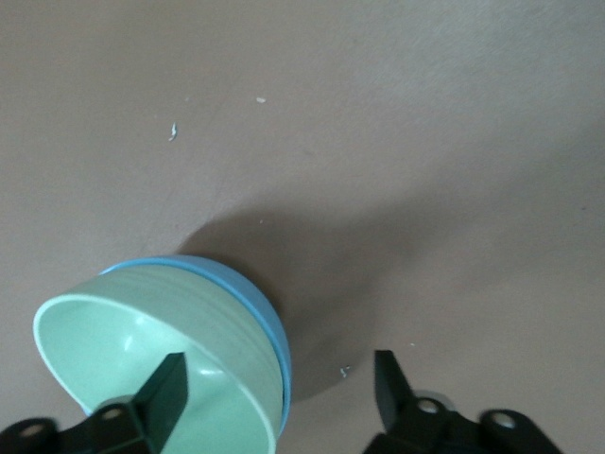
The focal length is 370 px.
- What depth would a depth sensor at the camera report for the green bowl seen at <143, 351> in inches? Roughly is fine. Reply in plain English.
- About 9 inches from the camera.
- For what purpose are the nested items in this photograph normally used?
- They are normally used for holding or serving food.
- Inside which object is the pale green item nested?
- The blue bowl
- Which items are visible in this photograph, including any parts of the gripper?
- Green bowl, blue bowl, black gripper fingers
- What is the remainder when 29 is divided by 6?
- Five
